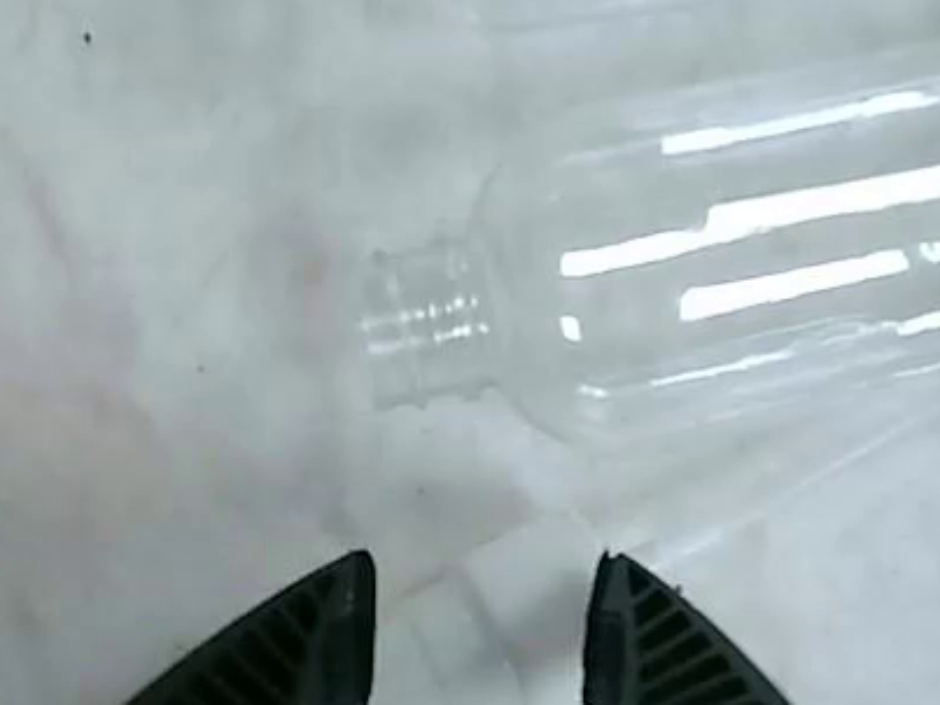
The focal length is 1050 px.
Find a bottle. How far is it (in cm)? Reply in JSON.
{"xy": [784, 246], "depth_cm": 16.4}
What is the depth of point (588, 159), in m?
0.158
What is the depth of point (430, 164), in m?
0.154
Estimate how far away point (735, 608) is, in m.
0.160
